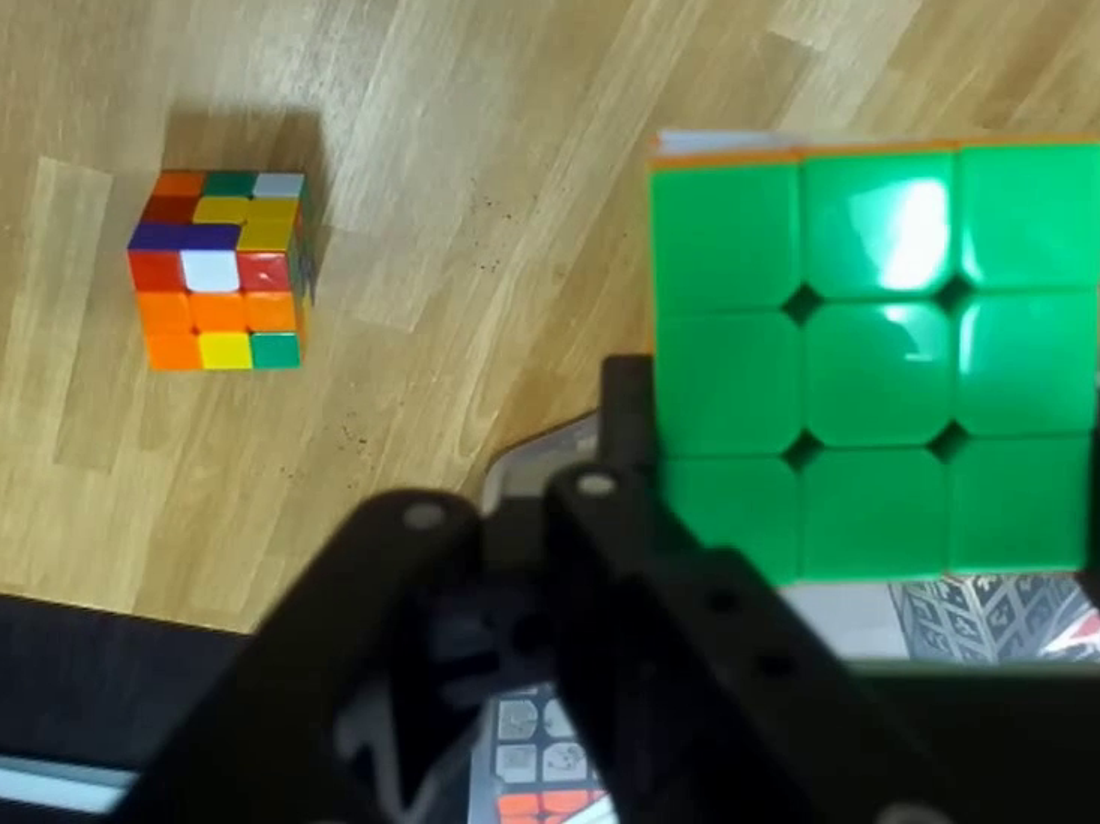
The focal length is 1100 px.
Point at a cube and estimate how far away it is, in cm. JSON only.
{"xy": [221, 264], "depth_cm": 39.7}
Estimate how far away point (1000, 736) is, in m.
0.089
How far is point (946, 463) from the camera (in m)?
0.144
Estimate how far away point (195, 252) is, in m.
0.393
